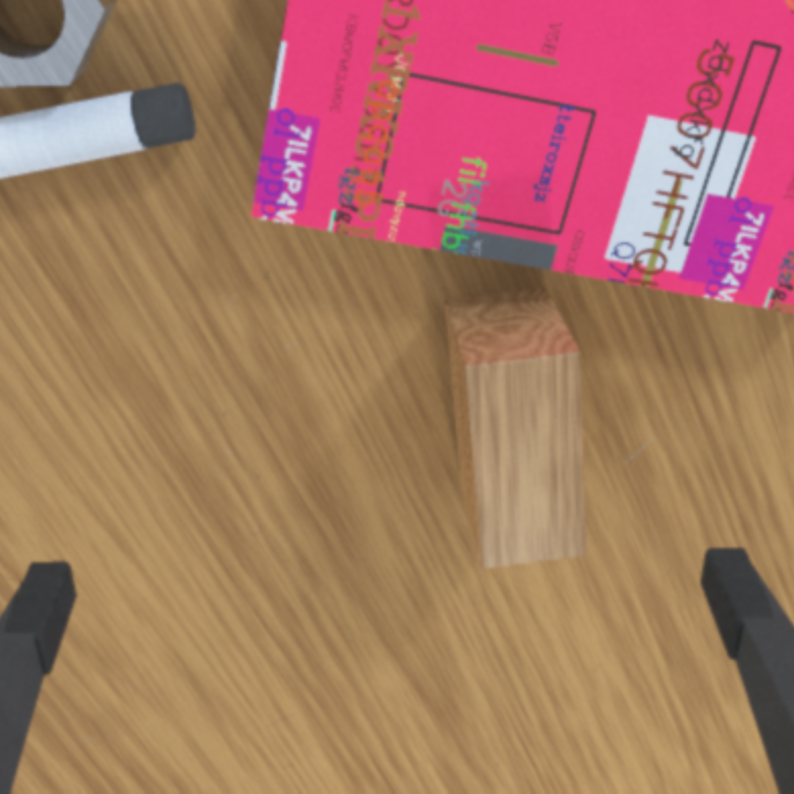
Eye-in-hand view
**Along the approach axis, how far is the block @ (518, 426) ahead of the jaws? I need it in m. A rough figure will do.**
0.13 m

**Which of pixel (39, 184) and pixel (369, 88) sits nearer to my fingertips?**
Pixel (369, 88)

**In 3D, how far are the fingertips from the book @ (619, 45)? I need it in m. A rough figure will do.**
0.18 m

**Ignoring left-right and up-down, how far ahead of the fingers along the gripper's axis is pixel (601, 27)? I need it in m. A rough figure will do.**
0.17 m

